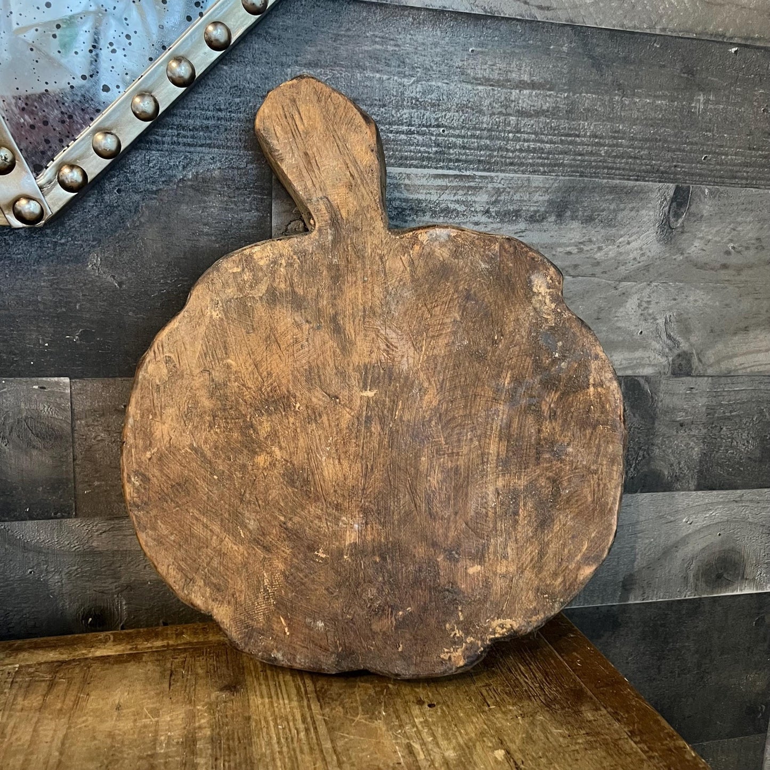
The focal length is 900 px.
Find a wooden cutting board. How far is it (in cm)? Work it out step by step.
Location: (373, 428)
Endpoints: (280, 86), (437, 673)
Apparent span = √((437 − 280)² + (673 − 86)²) = 608 px
Actual span ≈ 49.0 cm
Depth = focal length × actual span ÷ apparent span = 900 × 49.0 ÷ 608 = 72.5 cm
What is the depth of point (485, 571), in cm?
73.7
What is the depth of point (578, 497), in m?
0.741
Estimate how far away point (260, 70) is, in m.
0.778
